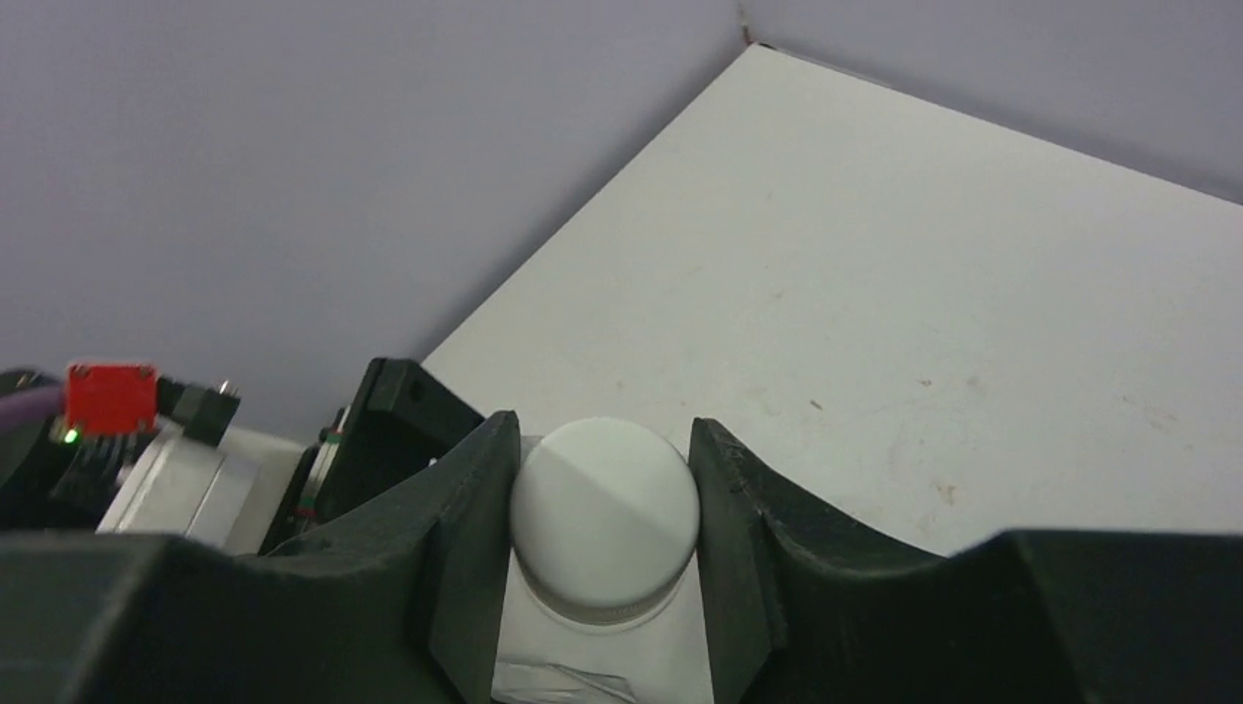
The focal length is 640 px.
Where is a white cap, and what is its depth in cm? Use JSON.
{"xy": [606, 497], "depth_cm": 12.6}
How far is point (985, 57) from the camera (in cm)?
59.1
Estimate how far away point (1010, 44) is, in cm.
56.3
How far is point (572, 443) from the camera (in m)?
0.131
